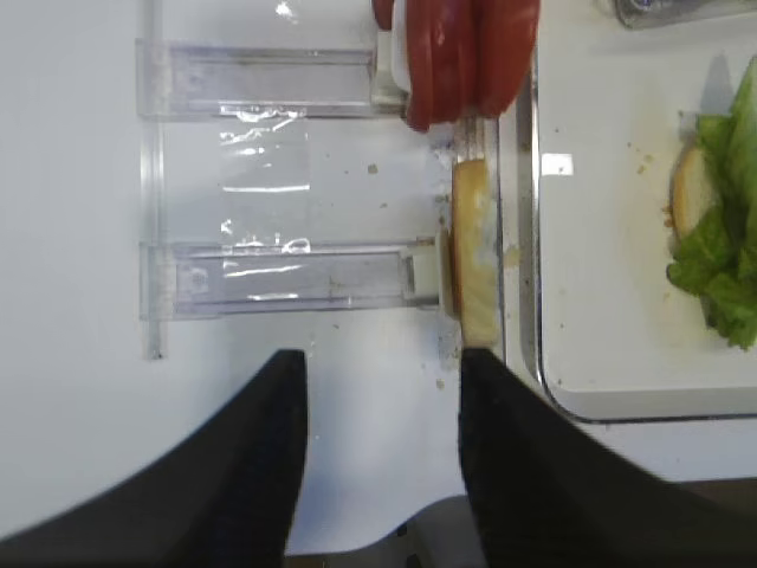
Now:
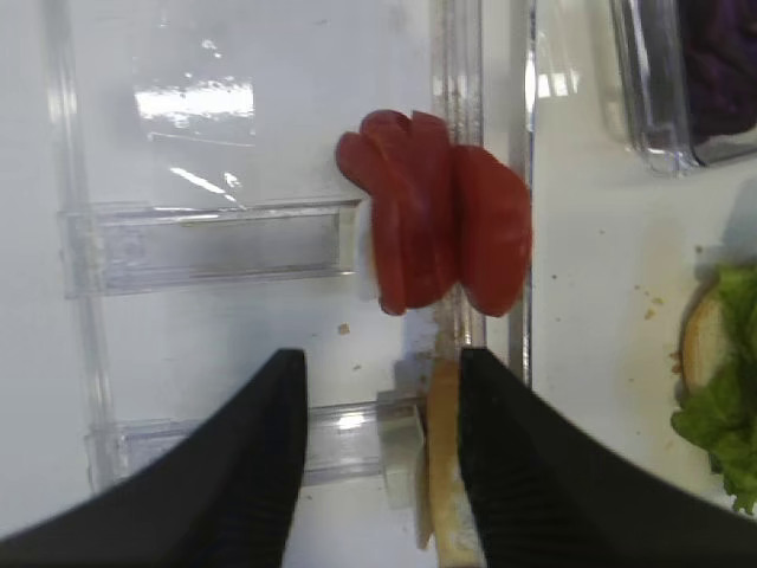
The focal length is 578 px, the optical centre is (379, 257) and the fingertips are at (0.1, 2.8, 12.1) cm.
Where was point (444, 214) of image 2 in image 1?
[467, 11]
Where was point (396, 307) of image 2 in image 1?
[422, 117]
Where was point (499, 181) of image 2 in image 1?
out of view
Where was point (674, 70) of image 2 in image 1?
out of view
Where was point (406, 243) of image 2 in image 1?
[435, 17]
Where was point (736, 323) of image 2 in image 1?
[716, 164]
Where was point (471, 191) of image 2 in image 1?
out of view
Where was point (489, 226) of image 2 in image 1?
[502, 7]
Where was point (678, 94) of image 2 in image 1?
out of view
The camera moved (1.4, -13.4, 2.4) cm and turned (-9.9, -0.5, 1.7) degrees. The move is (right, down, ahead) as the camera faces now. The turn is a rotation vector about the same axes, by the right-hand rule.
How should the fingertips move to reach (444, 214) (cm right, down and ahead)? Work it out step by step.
Same point in image 1: (467, 11)
Lens distortion: small
Corrected for the turn = (467, 11) rotated by (9.9, 0.5, -1.7) degrees = (471, -121)
Parallax in y = -121 - 214 = -335 px
Pixels from centre = -121 - 257 = -378 px
Depth = (focal length × move down - pixels from centre × move ahead) / parallax = (578 × (-13.4) - (-378) × 2.4) / (-335) = (-7745.2 - (-907.2)) / (-335) = -6838 / (-335) = 20.4 cm
Right of the camera = (x - centre x) × depth / focal length = (444 - 379) × 20.4 / 578 = 2.3 cm
Down from the camera = (y - centre y) × depth / focal length = (214 - 257) × 20.4 / 578 = -1.5 cm
From the fingertips = (right, down, depth) - fingertips = (2.3, -1.5, 20.4) - (0.1, 2.8, 12.1) = (2.2, -4.3, 8.3) cm
Between the fingers? no
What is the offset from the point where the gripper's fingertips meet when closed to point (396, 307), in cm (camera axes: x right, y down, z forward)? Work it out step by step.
Same point in image 1: (422, 117)
Lens distortion: small
Corrected for the turn = (422, 117) rotated by (9.9, 0.5, -1.7) degrees = (424, 4)
Parallax in y = 4 - 307 = -303 px
Pixels from centre = 4 - 257 = -253 px
Depth = (focal length × move down - pixels from centre × move ahead) / parallax = (578 × (-13.4) - (-253) × 2.4) / (-303) = (-7745.2 - (-607.2)) / (-303) = -7138 / (-303) = 23.6 cm
Right of the camera = (x - centre x) × depth / focal length = (396 - 379) × 23.6 / 578 = 0.7 cm
Down from the camera = (y - centre y) × depth / focal length = (307 - 257) × 23.6 / 578 = 2.0 cm
From the fingertips = (right, down, depth) - fingertips = (0.7, 2.0, 23.6) - (0.1, 2.8, 12.1) = (0.6, -0.8, 11.5) cm
Between the fingers? no
